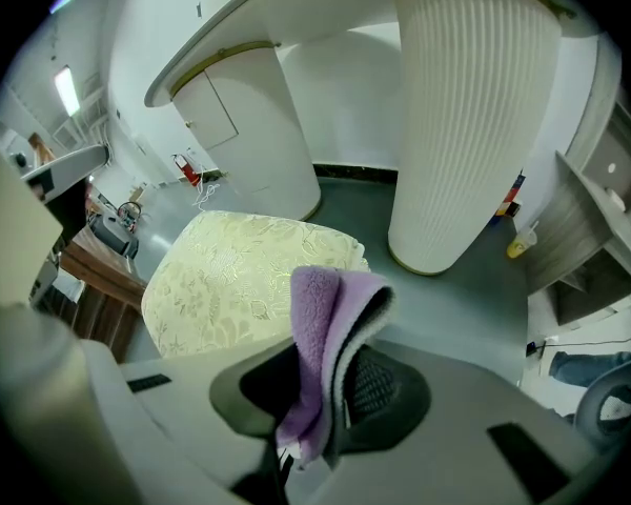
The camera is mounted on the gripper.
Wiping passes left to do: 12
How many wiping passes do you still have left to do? I have 12 wiping passes left to do.
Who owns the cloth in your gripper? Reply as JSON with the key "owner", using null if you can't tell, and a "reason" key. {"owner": null, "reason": "The photo doesn't show who owns the cloth."}
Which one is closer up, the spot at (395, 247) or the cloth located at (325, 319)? the cloth located at (325, 319)
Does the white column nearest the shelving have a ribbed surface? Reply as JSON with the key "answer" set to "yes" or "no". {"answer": "yes"}
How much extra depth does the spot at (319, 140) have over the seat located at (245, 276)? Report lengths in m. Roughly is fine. 0.62 m
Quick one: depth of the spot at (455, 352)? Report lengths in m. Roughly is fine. 0.36 m
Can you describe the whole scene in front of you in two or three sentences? I'm in a white-walled room with a dark greenish floor, and a folded cloth is at my gripper. Beyond it is a padded piece with a pale floral pattern, with a ribbed white column and a smooth rounded white structure behind. Shelving stands on the right, and more furniture and a bright ceiling light are visible on the left.
